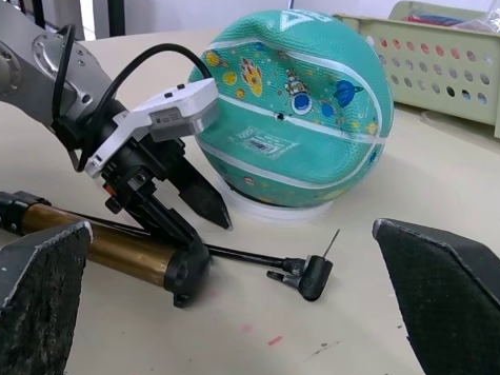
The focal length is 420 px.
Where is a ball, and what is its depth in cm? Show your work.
Pixel: (300, 132)
Edge pixels: (289, 207), (302, 11)
Apparent span = √((302 − 289)² + (207 − 11)²) = 196 px
True span ≈ 15.2 cm
Depth = focal length × true span ÷ apparent span = 420 × 15.2 ÷ 196 = 32.6 cm
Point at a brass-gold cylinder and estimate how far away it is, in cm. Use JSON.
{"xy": [134, 255], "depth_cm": 28.6}
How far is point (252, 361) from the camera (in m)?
0.24
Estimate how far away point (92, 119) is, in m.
0.29
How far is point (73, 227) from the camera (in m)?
0.10
